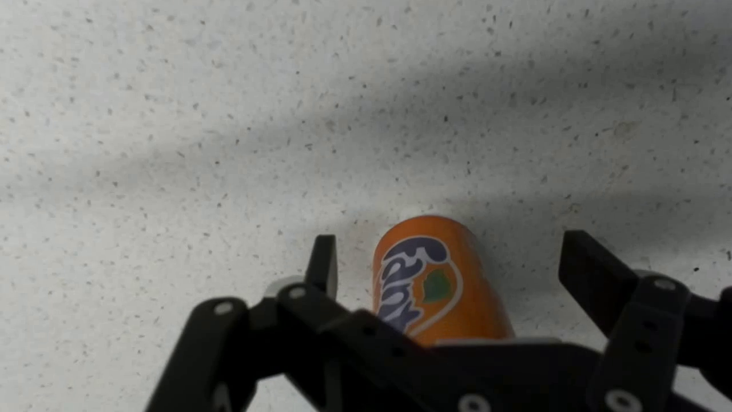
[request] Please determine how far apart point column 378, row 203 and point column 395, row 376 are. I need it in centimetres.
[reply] The Euclidean distance from point column 378, row 203 to point column 395, row 376 measures 13.4 cm.
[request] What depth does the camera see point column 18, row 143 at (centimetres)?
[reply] The depth of point column 18, row 143 is 20.0 cm.
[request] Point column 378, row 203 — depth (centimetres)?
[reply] Along the camera's viewing axis, point column 378, row 203 is 20.9 cm out.
